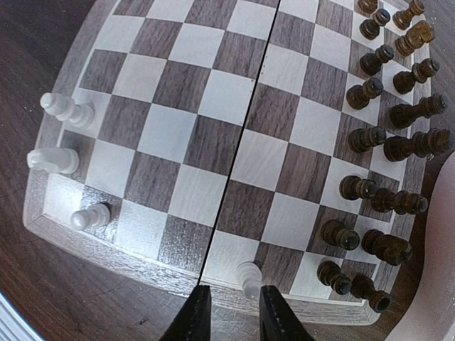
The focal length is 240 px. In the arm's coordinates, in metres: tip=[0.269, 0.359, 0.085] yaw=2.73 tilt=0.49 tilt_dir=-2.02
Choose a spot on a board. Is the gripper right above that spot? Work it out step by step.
Board: pixel (215, 154)
Spot straight below the gripper: (233, 265)
Offset right in the picture ≈ -0.010 m
Offset up in the picture ≈ 0.067 m
Picture right, in the arm's axes = (cos(yaw), sin(yaw)) = (cos(2.73), sin(2.73)) = (-0.916, 0.400)
Picture up, in the arm's axes = (-sin(yaw), cos(yaw)) = (-0.400, -0.916)
Move = offset right × picture right + offset up × picture up = -0.010 × (-0.916, 0.400) + 0.067 × (-0.400, -0.916) = (-0.018, -0.065) m
Target = tip + move = (0.269, 0.359) + (-0.018, -0.065) = (0.251, 0.294) m
Distance to move = √((-0.018)² + (-0.065)²) = 0.067 m
Lined up (within 0.02 m)? 0.067 ≥ 0.02, so no
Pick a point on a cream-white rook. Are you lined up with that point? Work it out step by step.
Cream-white rook: pixel (52, 160)
Spot straight below the gripper: (233, 265)
Offset right in the picture ≈ -0.099 m
Offset up in the picture ≈ 0.062 m
Picture right, in the arm's axes = (cos(yaw), sin(yaw)) = (cos(2.73), sin(2.73)) = (-0.916, 0.400)
Picture up, in the arm's axes = (-sin(yaw), cos(yaw)) = (-0.400, -0.916)
Move = offset right × picture right + offset up × picture up = -0.099 × (-0.916, 0.400) + 0.062 × (-0.400, -0.916) = (0.066, -0.096) m
Target = tip + move = (0.269, 0.359) + (0.066, -0.096) = (0.335, 0.263) m
Distance to move = √(0.066² + (-0.096)²) = 0.116 m
Lined up (within 0.02 m)? 0.116 ≥ 0.02, so no
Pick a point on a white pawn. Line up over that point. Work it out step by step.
White pawn: pixel (62, 106)
Spot straight below the gripper: (233, 265)
Offset right in the picture ≈ -0.092 m
Offset up in the picture ≈ 0.091 m
Picture right, in the arm's axes = (cos(yaw), sin(yaw)) = (cos(2.73), sin(2.73)) = (-0.916, 0.400)
Picture up, in the arm's axes = (-sin(yaw), cos(yaw)) = (-0.400, -0.916)
Move = offset right × picture right + offset up × picture up = -0.092 × (-0.916, 0.400) + 0.091 × (-0.400, -0.916) = (0.048, -0.120) m
Target = tip + move = (0.269, 0.359) + (0.048, -0.120) = (0.317, 0.239) m
Distance to move = √(0.048² + (-0.120)²) = 0.129 m
Already lined up (within 0.02 m)? 0.129 ≥ 0.02, so no
